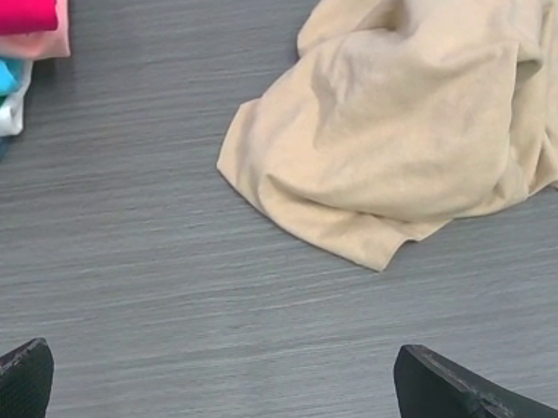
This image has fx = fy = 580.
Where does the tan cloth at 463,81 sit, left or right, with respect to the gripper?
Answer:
For the tan cloth at 463,81, it's right.
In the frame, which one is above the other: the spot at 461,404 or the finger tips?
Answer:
The finger tips appear above the spot at 461,404 in the frame.
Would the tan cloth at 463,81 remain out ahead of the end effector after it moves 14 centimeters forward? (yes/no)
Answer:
Yes
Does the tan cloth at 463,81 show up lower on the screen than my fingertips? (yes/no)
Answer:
No.
